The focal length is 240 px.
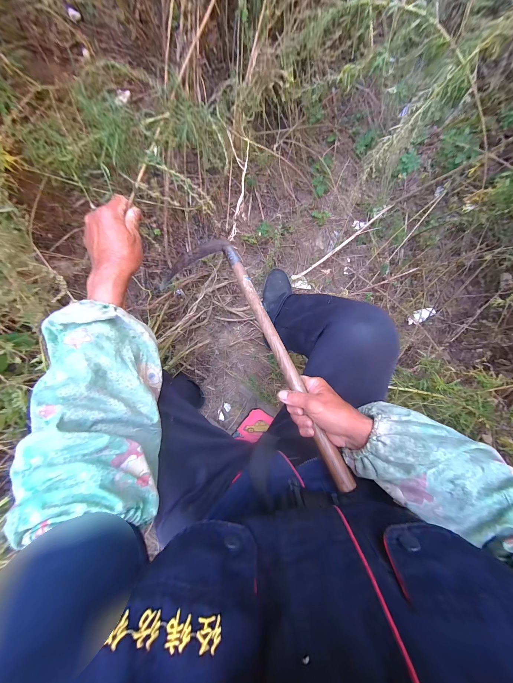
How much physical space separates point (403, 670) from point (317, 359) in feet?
1.13

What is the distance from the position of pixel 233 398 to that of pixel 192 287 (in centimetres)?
41.5

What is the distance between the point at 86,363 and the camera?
11.29 inches

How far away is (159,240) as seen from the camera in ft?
2.49

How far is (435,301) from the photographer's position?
0.89m

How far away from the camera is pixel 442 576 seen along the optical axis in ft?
0.60

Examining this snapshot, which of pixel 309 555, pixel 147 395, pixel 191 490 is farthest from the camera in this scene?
pixel 191 490

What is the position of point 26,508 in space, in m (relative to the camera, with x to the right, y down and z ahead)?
(-0.201, 0.146, 0.209)

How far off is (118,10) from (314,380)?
1202mm

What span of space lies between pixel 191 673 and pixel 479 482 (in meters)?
0.34

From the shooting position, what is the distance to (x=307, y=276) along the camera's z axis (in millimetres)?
844

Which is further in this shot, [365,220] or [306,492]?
[365,220]

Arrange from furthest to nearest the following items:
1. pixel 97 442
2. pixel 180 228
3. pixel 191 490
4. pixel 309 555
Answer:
pixel 180 228
pixel 191 490
pixel 97 442
pixel 309 555

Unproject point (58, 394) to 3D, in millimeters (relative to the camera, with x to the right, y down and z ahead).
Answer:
(-229, 61, 276)

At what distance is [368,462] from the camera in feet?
1.06

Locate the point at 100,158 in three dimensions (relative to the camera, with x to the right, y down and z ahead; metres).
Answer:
(-0.238, -0.279, 0.364)

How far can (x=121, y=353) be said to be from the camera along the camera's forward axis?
307 mm

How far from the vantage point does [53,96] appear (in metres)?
0.36

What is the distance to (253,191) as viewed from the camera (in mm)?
798

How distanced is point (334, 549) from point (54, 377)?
0.34 meters

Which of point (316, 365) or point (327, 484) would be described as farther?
point (316, 365)

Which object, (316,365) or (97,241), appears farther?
(316,365)

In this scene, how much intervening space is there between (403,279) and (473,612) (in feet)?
2.91
